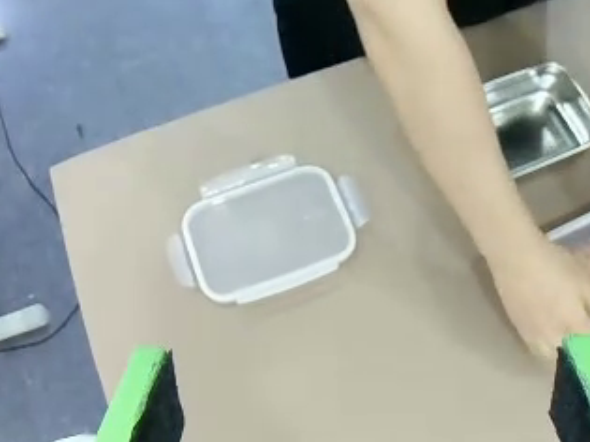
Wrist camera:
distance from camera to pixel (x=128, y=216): 81 cm
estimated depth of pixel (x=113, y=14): 207 cm
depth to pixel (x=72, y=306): 169 cm
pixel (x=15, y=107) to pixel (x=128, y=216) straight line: 136 cm
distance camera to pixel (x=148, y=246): 79 cm
